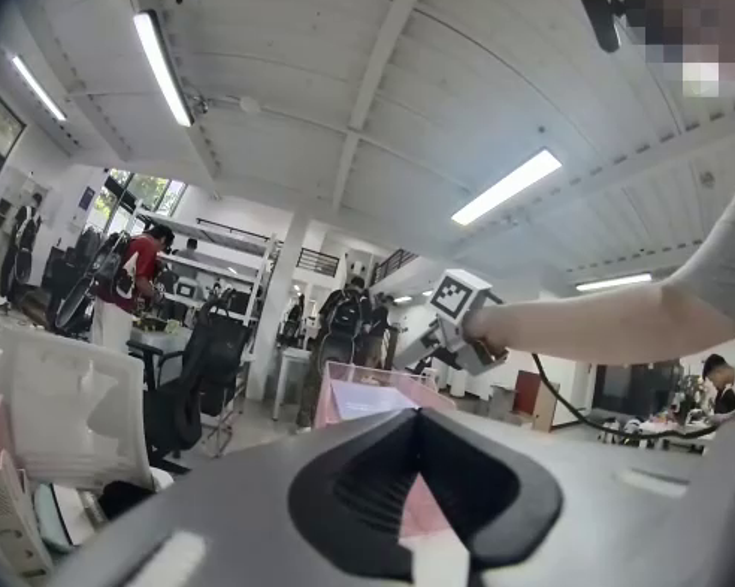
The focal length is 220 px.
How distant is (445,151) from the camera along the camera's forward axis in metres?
1.833

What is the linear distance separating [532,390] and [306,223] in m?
4.104

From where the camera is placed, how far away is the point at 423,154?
196.0cm

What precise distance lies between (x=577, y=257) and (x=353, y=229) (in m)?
3.618

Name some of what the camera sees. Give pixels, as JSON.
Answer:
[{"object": "organizer", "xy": [374, 401]}]

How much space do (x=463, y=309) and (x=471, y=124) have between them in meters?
1.941

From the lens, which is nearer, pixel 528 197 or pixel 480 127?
pixel 480 127

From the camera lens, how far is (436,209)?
279.7 cm

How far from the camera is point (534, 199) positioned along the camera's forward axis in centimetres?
195.7

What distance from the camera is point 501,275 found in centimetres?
382.9

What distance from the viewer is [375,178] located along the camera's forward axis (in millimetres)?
2531

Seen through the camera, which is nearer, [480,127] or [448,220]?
[480,127]

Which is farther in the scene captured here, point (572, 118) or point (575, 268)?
point (575, 268)

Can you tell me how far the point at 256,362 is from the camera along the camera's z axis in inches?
107.14

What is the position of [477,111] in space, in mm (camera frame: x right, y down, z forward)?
(775, -1421, 1319)

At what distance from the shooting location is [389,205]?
3.000 meters

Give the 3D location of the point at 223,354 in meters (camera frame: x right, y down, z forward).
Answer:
(-1.125, 0.459, 1.619)

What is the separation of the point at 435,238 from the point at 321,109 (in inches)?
100.20
